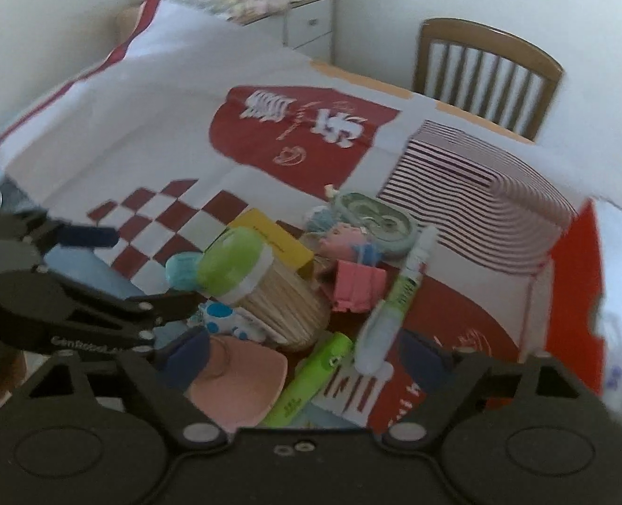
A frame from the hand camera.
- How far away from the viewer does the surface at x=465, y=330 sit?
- roughly 9.6 inches
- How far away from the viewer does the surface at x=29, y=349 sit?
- roughly 4.4 inches
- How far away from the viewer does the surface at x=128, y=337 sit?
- roughly 5.7 inches
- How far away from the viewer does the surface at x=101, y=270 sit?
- roughly 10.9 inches
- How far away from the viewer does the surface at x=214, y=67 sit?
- roughly 20.5 inches
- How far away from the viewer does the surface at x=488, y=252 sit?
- roughly 11.4 inches
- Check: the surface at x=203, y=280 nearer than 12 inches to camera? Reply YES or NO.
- YES
